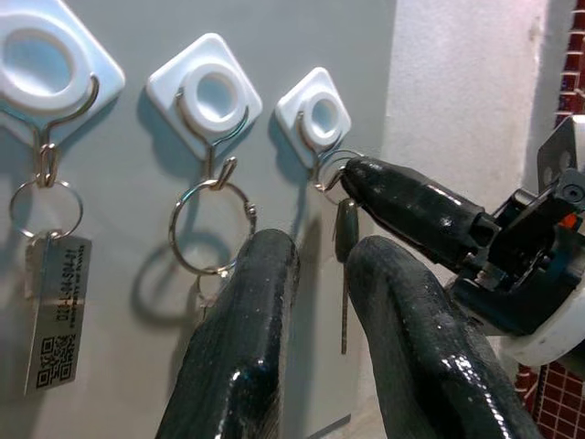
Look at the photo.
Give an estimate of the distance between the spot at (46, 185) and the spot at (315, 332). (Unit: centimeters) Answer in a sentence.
The vector from the spot at (46, 185) to the spot at (315, 332) has a length of 14.9 cm.
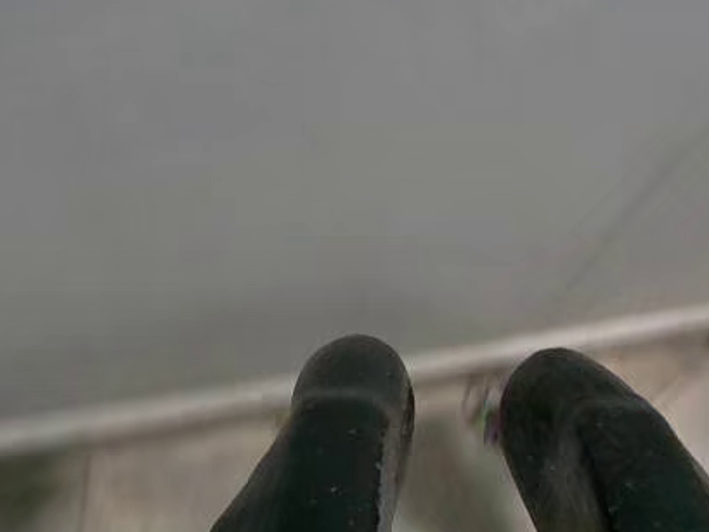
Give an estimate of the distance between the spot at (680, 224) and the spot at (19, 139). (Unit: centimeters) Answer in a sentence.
The vector from the spot at (680, 224) to the spot at (19, 139) has a length of 36.3 cm.
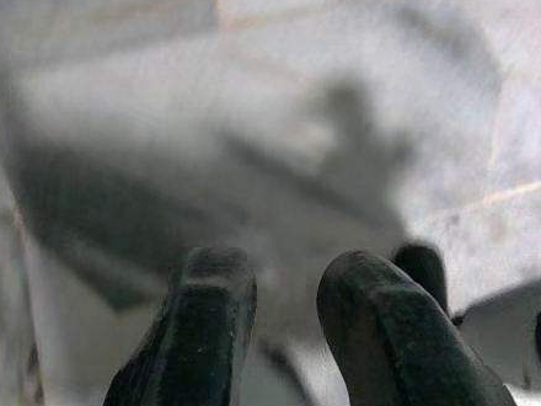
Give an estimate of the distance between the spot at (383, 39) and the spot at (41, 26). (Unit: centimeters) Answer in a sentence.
The vector from the spot at (383, 39) to the spot at (41, 26) has a length of 43.8 cm.
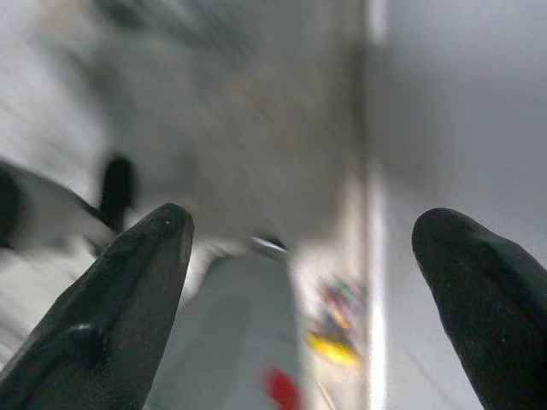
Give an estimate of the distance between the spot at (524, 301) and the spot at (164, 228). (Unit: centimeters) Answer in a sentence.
The vector from the spot at (524, 301) to the spot at (164, 228) has a length of 7.4 cm.
